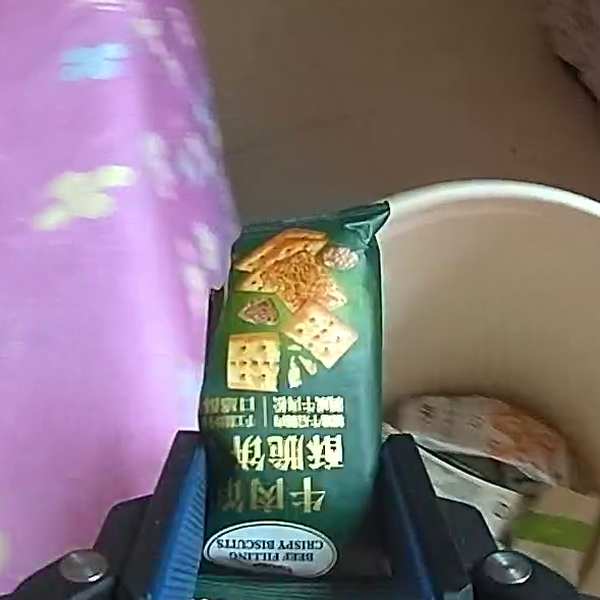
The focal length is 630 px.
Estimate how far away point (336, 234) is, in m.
0.133
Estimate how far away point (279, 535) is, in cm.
10.7
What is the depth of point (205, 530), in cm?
11.0
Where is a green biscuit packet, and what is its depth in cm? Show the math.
Pixel: (295, 363)
Edge pixels: (201, 404), (380, 405)
Apparent size = √((380 - 201)² + (405 - 404)²) = 179 px
Real size ≈ 3.4 cm
Distance from the camera = focal length · real size / apparent size = 630 · 3.4 / 179 = 12.0 cm
